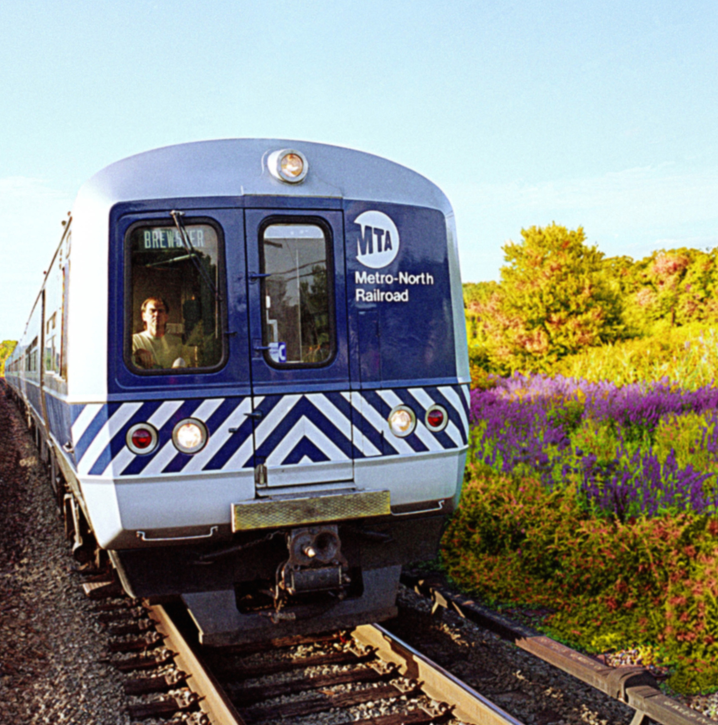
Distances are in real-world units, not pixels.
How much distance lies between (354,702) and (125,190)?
11.0ft

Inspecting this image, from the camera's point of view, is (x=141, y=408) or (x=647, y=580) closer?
(x=141, y=408)

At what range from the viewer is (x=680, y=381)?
1254 centimetres

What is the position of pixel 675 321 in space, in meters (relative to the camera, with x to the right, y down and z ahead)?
(14.78, -1.88, 38.11)

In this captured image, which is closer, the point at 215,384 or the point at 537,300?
the point at 215,384

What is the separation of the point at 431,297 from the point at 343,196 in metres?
0.92

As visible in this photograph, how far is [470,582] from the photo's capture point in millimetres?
6846

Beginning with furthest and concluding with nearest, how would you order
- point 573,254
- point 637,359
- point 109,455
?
point 573,254 > point 637,359 > point 109,455

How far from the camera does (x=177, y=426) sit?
4.87m

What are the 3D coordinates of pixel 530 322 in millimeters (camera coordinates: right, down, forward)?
(4322, -987, 20527)

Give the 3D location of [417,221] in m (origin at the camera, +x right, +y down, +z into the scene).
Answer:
(0.40, -0.96, 5.63)

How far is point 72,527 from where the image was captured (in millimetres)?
8177

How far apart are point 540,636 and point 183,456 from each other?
2.44 metres

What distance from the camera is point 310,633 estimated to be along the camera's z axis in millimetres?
5672

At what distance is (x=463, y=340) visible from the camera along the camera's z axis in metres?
5.83

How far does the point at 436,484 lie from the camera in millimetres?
5574

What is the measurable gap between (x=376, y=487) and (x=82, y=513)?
2.96 metres

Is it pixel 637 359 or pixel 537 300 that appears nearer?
pixel 637 359

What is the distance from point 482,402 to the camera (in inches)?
511

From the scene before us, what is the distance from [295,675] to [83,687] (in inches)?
53.9

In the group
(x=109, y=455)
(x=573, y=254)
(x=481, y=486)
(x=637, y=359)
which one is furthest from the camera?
(x=573, y=254)

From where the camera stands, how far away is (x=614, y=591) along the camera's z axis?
608 centimetres

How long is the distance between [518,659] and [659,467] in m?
2.77
